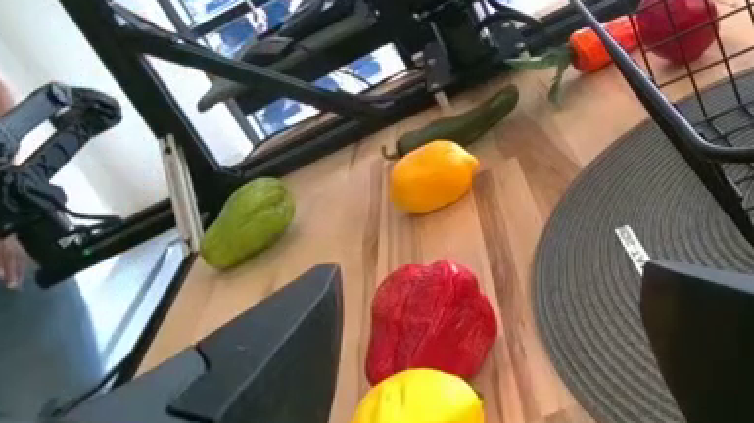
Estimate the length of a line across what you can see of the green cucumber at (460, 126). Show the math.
True span ≈ 13.2 cm
Edge pixels: (394, 158), (518, 100)
Span in the image = √((518 − 394)² + (158 − 100)²) = 137 px
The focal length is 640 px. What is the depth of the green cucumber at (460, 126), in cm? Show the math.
Depth = focal length × true span ÷ span in the image = 640 × 13.2 ÷ 137 = 61.7 cm
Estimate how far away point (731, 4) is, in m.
0.616
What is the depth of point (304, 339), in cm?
8.3
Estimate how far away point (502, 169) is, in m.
0.539
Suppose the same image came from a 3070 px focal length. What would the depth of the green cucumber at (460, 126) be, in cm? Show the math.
Depth = focal length × true span ÷ span in the image = 3070 × 13.2 ÷ 137 = 295.8 cm
